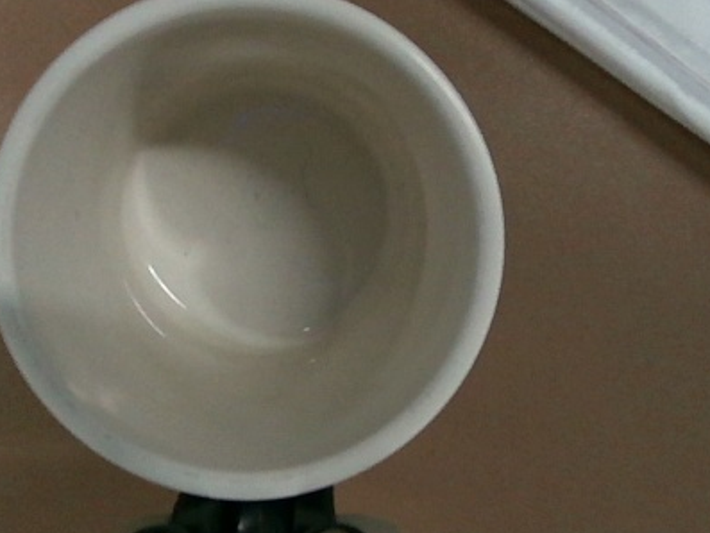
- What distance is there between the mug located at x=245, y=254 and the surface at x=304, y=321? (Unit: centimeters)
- 2.4 cm
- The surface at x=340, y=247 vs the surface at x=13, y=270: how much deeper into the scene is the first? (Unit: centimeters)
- 6.6 cm
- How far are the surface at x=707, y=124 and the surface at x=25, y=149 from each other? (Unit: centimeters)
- 19.2 cm
